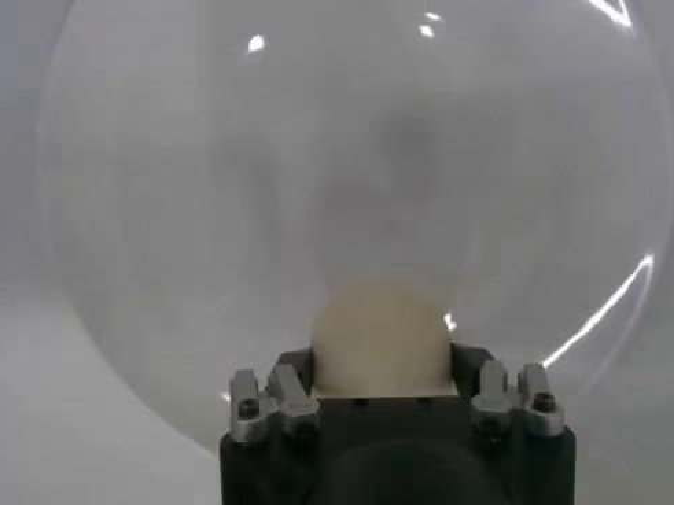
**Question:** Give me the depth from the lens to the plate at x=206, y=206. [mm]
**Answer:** Depth: 245 mm.

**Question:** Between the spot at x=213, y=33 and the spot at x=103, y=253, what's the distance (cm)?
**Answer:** 12.6 cm or so.

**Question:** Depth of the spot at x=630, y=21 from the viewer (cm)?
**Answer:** Roughly 22.9 cm.

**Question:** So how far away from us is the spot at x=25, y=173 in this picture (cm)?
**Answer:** About 25.7 cm from the camera.

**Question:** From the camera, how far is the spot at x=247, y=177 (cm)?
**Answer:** About 24.5 cm from the camera.

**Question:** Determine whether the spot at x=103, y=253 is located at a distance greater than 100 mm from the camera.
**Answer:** Yes

